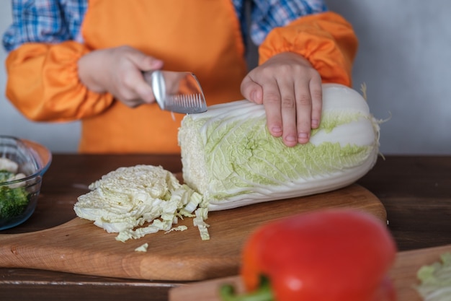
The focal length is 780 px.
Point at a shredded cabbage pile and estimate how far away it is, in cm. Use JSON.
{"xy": [141, 203], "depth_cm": 95.7}
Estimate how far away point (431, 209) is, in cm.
100.0
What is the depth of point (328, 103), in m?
0.993
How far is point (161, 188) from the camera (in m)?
0.978
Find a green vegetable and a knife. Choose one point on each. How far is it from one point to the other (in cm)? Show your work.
Green vegetable: pixel (266, 160), depth ≈ 96.9 cm
Knife: pixel (176, 91), depth ≈ 96.2 cm
Offset in the image plane ≈ 14.1 cm
Depth offset = 96.9 - 96.2 = 0.7 cm
Total distance = √(offset in the image plane² + depth offset²) = √(14.1² + 0.7²) = 14.1 cm
